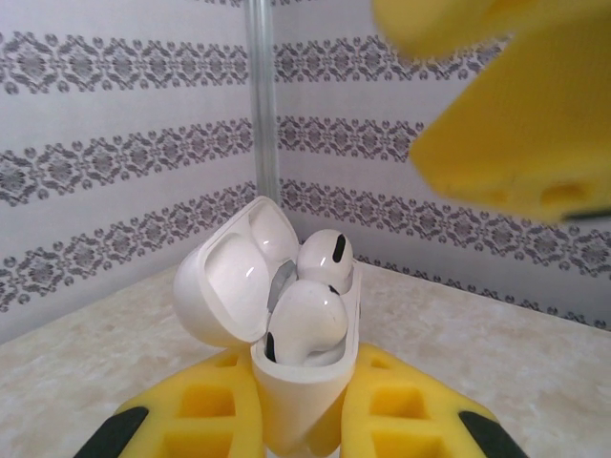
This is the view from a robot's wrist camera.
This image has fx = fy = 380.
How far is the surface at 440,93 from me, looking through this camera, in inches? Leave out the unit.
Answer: 22.7
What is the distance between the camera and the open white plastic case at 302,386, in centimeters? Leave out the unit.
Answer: 6.6
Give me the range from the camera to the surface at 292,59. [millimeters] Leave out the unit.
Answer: 713
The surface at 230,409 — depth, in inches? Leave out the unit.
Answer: 2.7
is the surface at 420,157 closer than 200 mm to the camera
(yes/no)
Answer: yes
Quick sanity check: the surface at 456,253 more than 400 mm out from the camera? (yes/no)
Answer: yes
